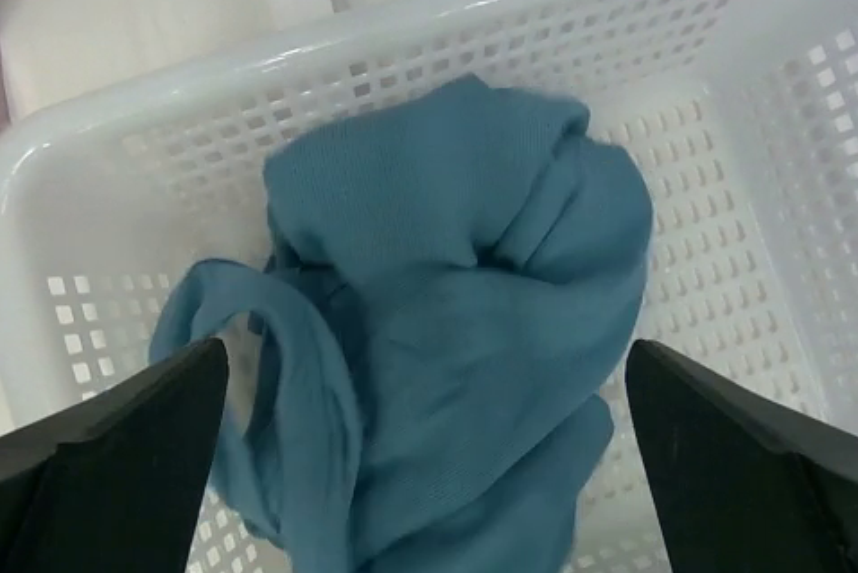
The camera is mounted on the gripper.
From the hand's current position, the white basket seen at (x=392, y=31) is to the left.
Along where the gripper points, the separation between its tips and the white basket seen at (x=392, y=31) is 13.3 centimeters.
